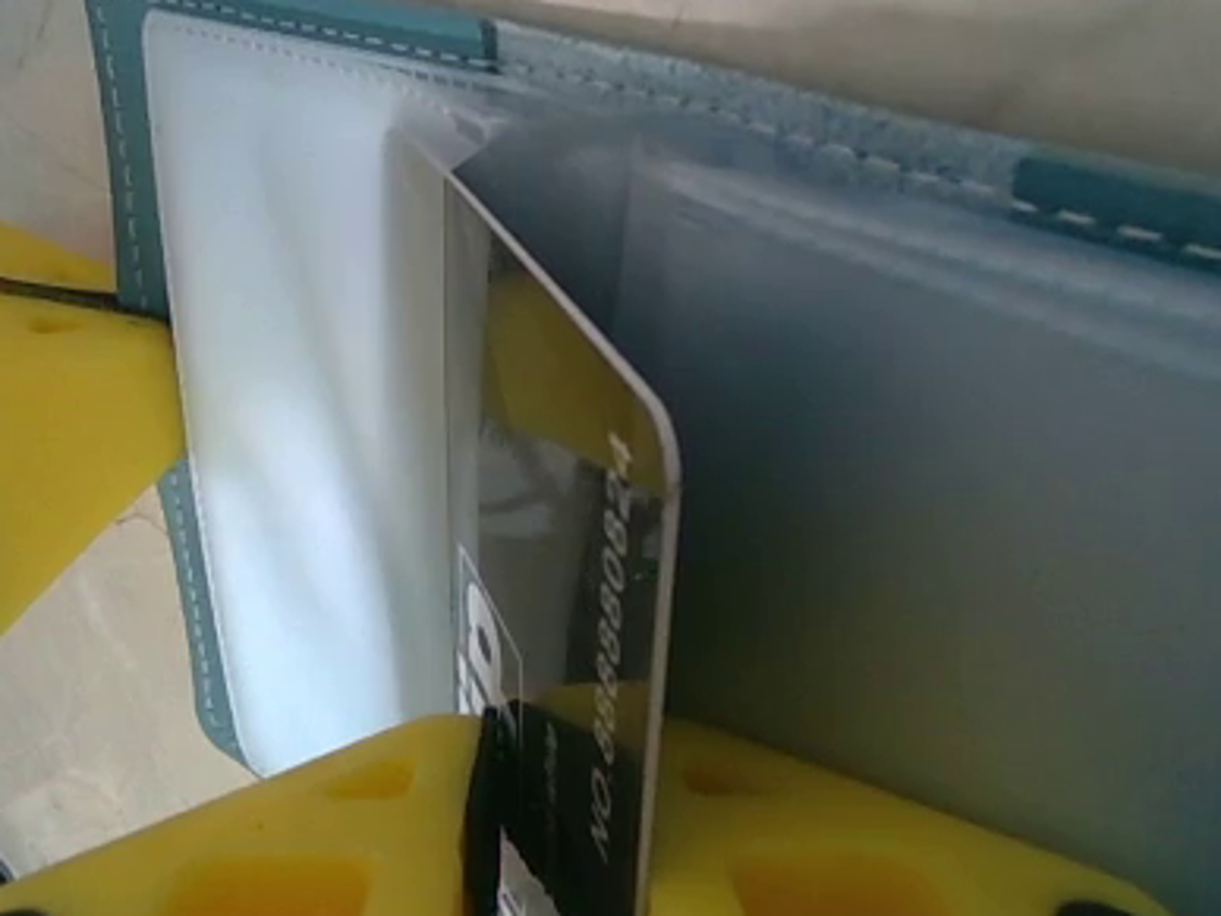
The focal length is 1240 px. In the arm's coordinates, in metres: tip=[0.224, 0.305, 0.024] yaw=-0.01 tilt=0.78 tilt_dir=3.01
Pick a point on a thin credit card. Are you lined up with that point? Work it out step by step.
Thin credit card: pixel (564, 467)
Spot straight below the gripper: (546, 779)
Error right in the image ≈ 0.007 m
Error up in the image ≈ 0.031 m
Image right, in the arm's axes = (cos(yaw), sin(yaw)) = (cos(-0.01), sin(-0.01)) = (1.000, -0.010)
Image up, in the arm's axes = (-sin(yaw), cos(yaw)) = (0.010, 1.000)
Move = error right × image right + error up × image up = 0.007 × (1.000, -0.010) + 0.031 × (0.010, 1.000) = (0.007, 0.031) m
Goal = tip + move = (0.224, 0.305) + (0.007, 0.031) = (0.231, 0.336) m
Distance to move = √(0.007² + 0.031²) = 0.032 m
Lined up (within 0.02 m)? 0.032 ≥ 0.02, so no
